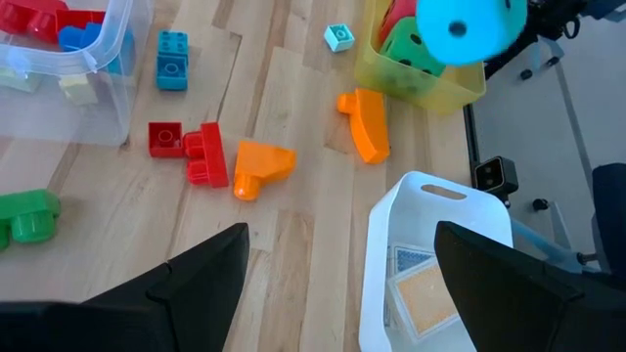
In this gripper-camera shot, is the green die at <405, 49> positioned within 60 centimetres of the fingertips, measured point to point? True or false?
true
In the direction the gripper is pointing, would moving 50 centimetres leave the fingertips short of the red die at <392, 18>? True or false?
false
are the fingers sitting to the left of the red die at <392, 18>? True or false?
true
Robot gripper question: is the orange block at <362, 104> more than 50 centimetres from the fingertips in a straight line? True or false?
false
When the orange block at <362, 104> is moved to the red die at <392, 18>, is the motion up or down in the image?
up
As seen in the picture, which way should the gripper move horizontally to make room between itself and the yellow tray at <444, 93>?
left
